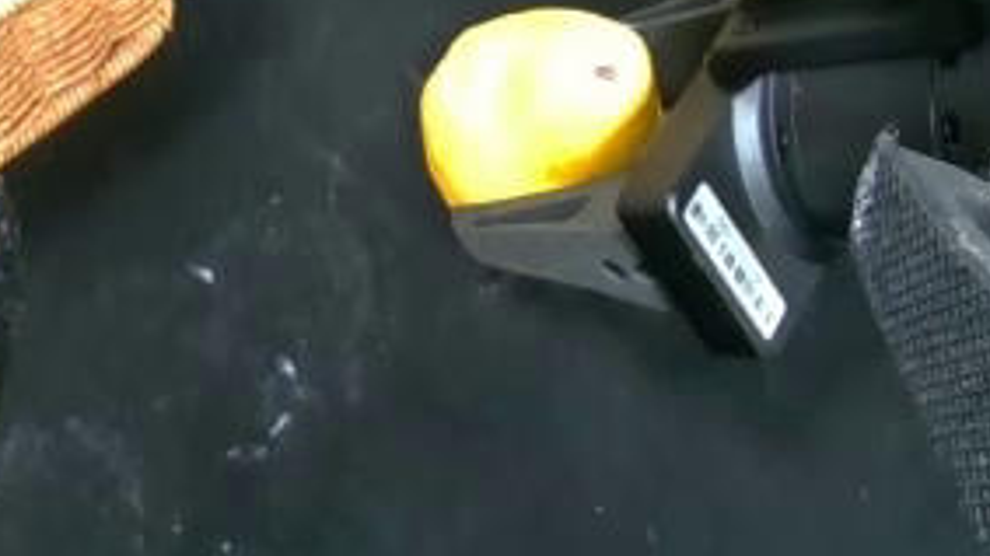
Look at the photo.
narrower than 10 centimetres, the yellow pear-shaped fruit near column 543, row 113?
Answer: yes
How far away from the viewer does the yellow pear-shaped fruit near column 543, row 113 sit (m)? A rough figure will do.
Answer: roughly 0.29 metres
